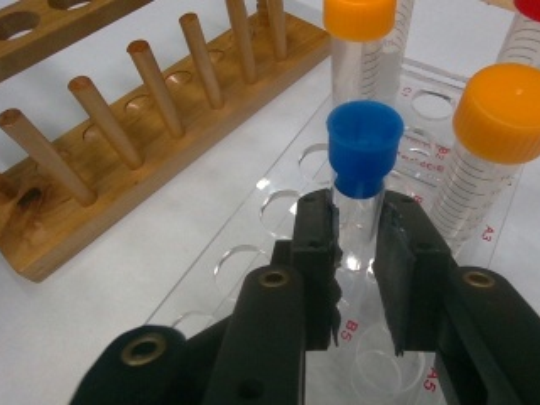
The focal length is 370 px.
Query: What gripper opening do I need for the blue cap at x=365, y=124? Tell me briefly.
Result: The blue cap at x=365, y=124 is approximately 0.5 inches in width.
Query: Find the distance between the orange cap at x=513, y=105 and the blue cap at x=365, y=124. Tell me briefly.
Result: The orange cap at x=513, y=105 and the blue cap at x=365, y=124 are 1.3 inches apart.
Query: Length of the blue cap at x=365, y=124? Tell me briefly.
Result: Physically, the blue cap at x=365, y=124 is about 0.7 inches in length.
Query: For this image, determine the depth of the orange cap at x=513, y=105. Tell me briefly.
Result: The depth of the orange cap at x=513, y=105 is 2.9 inches.
